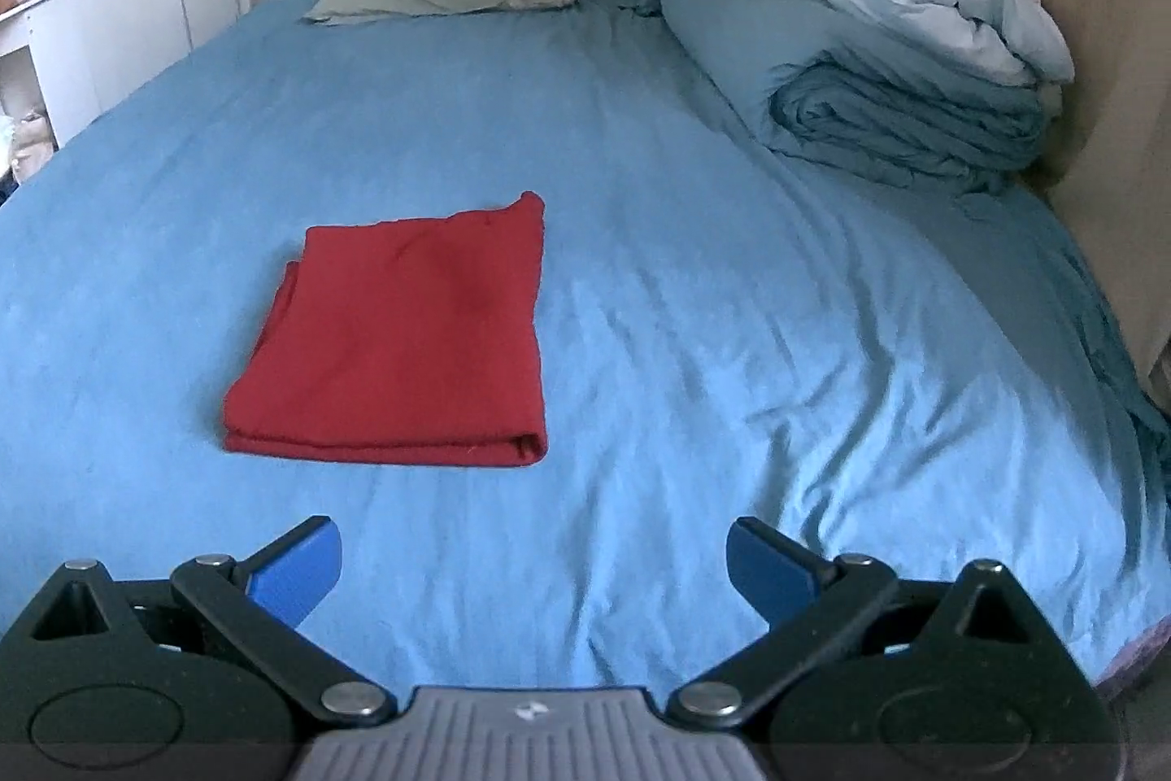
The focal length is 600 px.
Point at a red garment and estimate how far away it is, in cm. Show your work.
Location: (396, 346)
Endpoints: (261, 332), (533, 328)
Size in pixels = √((533 - 261)² + (332 - 328)²) = 272 px
Real size ≈ 18.1 cm
Depth = focal length · real size / size in pixels = 600 · 18.1 / 272 = 39.9 cm
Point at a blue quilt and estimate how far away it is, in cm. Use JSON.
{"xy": [907, 379], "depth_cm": 43.3}
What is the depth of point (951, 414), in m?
0.406
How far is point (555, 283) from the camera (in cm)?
49.1
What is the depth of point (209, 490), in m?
0.322
